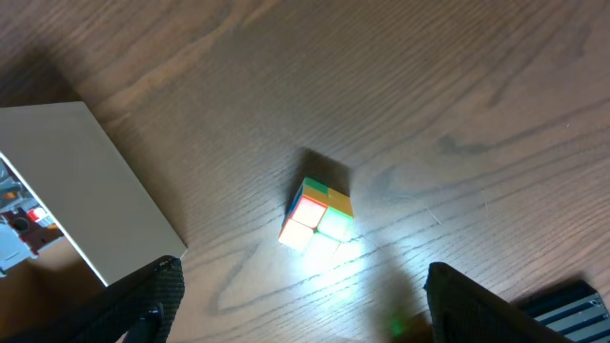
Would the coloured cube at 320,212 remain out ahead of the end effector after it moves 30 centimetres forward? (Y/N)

N.

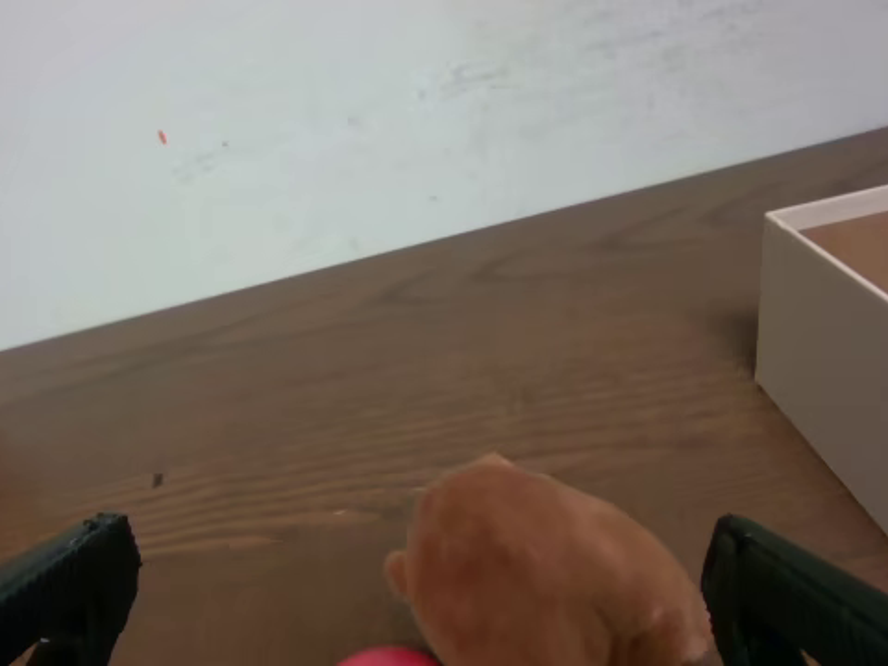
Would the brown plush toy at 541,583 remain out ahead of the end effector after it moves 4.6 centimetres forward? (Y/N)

Y.

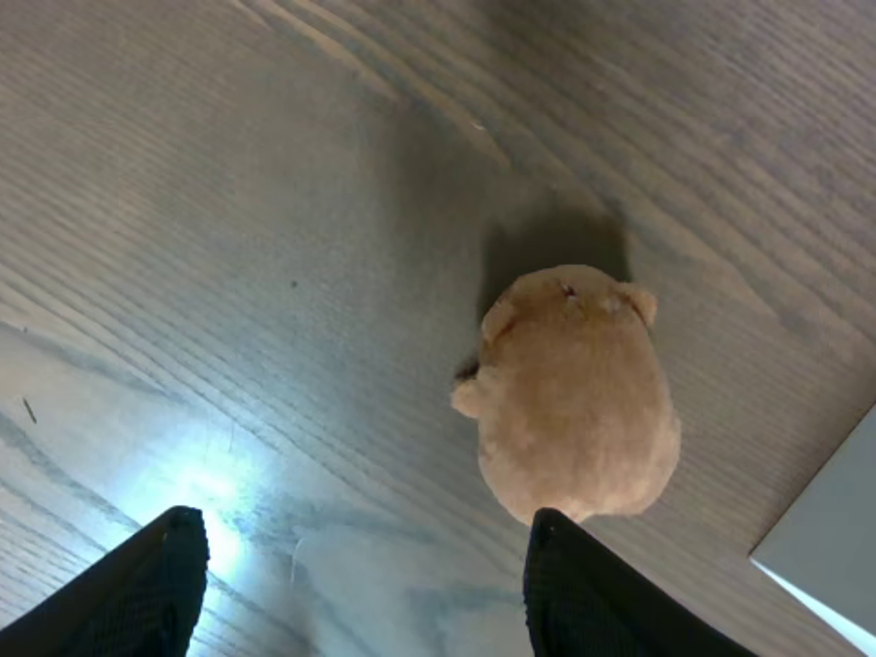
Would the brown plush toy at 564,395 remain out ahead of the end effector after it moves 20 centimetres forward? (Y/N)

N.

